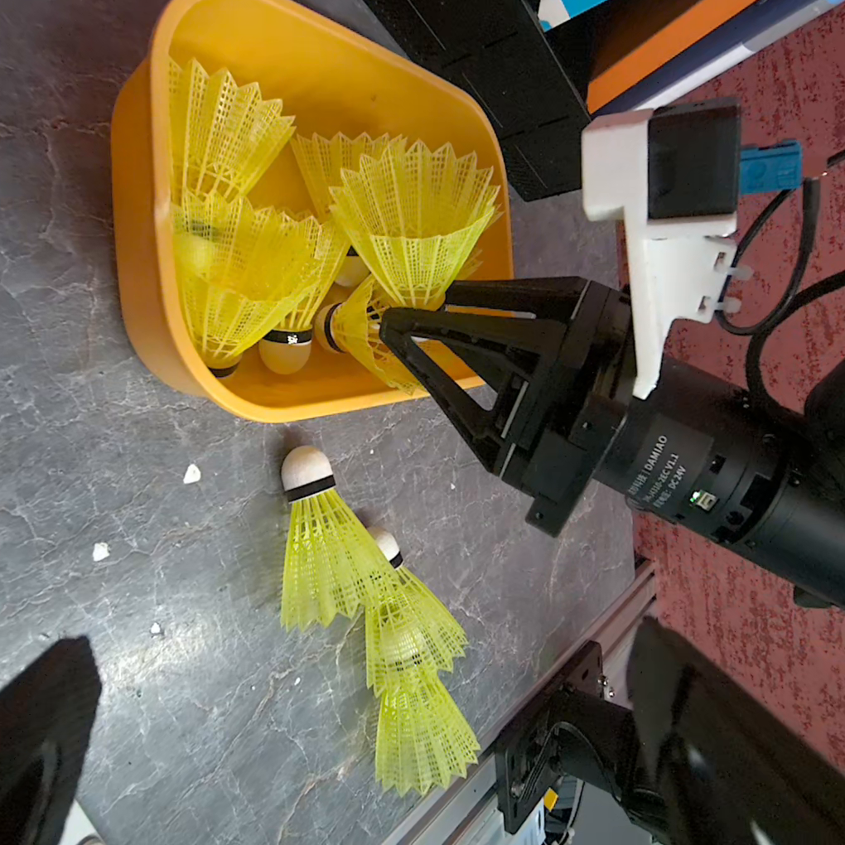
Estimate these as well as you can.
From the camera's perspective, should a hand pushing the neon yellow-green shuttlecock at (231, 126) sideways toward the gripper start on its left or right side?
left
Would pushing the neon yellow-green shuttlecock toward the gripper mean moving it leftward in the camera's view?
no
